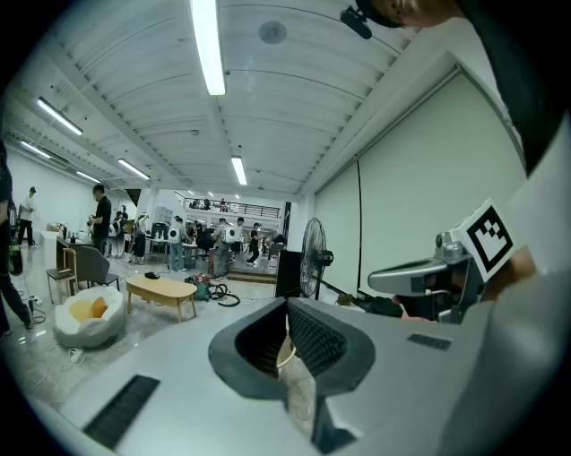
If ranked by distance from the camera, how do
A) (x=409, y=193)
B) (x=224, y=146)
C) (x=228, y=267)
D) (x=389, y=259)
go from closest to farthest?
(x=409, y=193) < (x=389, y=259) < (x=224, y=146) < (x=228, y=267)

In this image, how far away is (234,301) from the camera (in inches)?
89.23

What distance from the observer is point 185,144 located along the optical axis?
220.2 centimetres

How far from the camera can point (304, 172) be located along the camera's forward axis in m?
3.26

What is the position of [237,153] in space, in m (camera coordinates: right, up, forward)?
(-1.052, 1.625, 2.640)

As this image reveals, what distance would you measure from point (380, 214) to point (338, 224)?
96.9 cm

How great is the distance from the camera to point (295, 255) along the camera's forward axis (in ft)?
7.12

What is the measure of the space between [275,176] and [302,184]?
33.66 inches

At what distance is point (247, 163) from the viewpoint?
9.910 feet

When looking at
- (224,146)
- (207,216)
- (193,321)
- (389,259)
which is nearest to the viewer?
(389,259)

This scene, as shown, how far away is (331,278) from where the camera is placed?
237.6cm

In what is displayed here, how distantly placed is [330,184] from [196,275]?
10.633ft

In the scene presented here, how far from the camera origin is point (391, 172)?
1.26 meters

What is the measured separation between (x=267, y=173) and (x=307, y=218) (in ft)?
5.27

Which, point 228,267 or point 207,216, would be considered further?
point 207,216

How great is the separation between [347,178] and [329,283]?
196.3 cm

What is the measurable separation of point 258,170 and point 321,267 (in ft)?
9.78

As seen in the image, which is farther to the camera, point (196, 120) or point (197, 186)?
point (197, 186)

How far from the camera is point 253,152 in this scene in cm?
259.4

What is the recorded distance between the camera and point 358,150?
1.76m

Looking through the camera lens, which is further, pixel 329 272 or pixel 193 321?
pixel 329 272

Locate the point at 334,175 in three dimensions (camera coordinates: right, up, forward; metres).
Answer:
(1.012, 1.090, 2.587)

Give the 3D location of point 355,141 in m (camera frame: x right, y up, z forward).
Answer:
(0.989, 1.235, 1.600)
